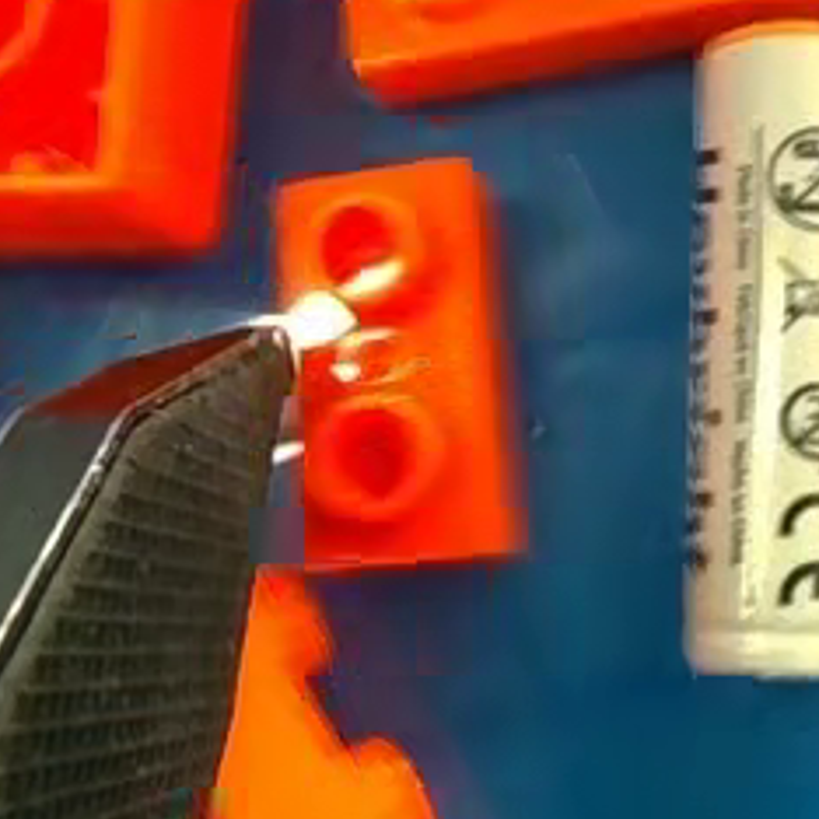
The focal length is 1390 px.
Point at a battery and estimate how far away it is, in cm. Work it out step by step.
Pixel: (782, 414)
Endpoints: (785, 26), (785, 677)
Apparent size = 677 - 26 = 651 px
True size ≈ 5.0 cm
Depth = focal length × true size / apparent size = 1390 × 5.0 / 651 = 10.7 cm
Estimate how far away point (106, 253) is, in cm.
12.2
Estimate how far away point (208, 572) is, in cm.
8.2
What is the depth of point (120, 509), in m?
0.07
